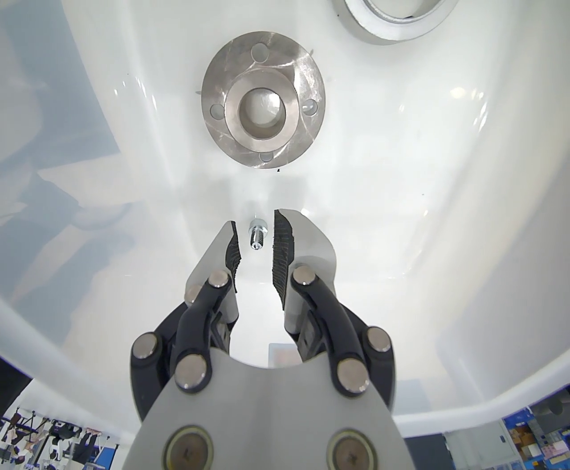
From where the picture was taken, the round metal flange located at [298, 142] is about 10.3 centimetres away.
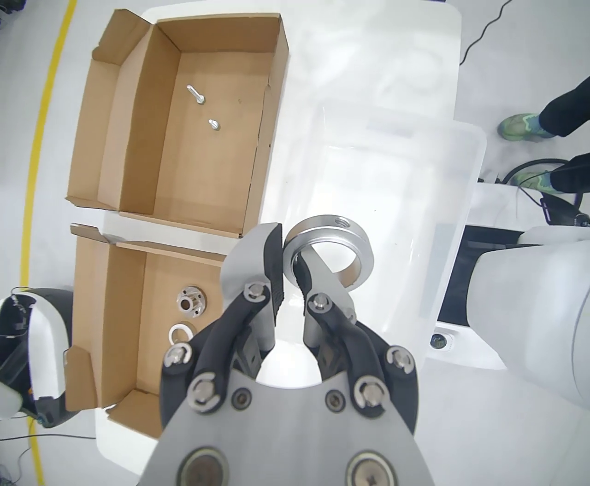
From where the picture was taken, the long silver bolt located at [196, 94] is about 35.8 centimetres away.
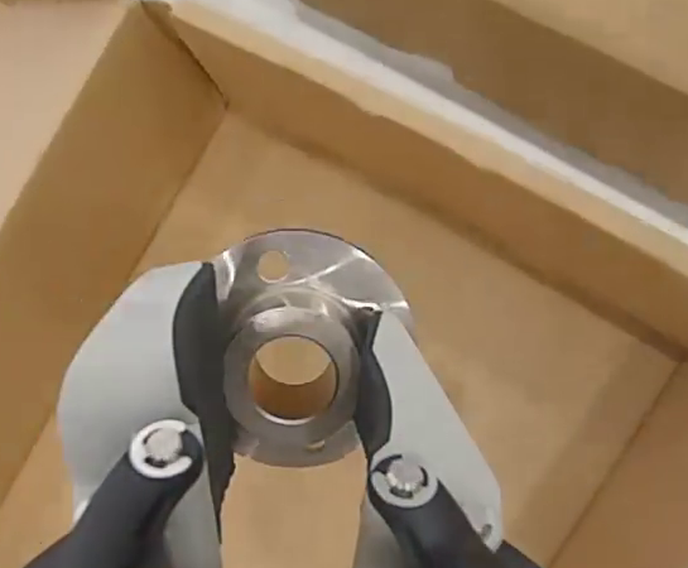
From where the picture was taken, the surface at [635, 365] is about 22.3 centimetres away.
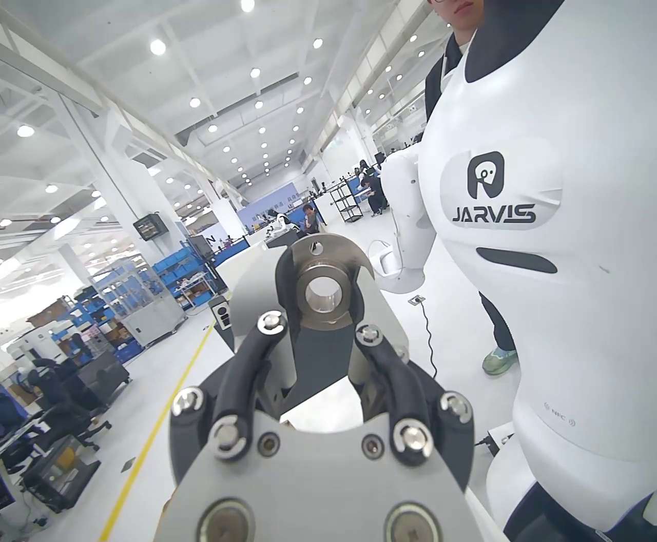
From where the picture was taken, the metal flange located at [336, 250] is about 13.3 centimetres away.
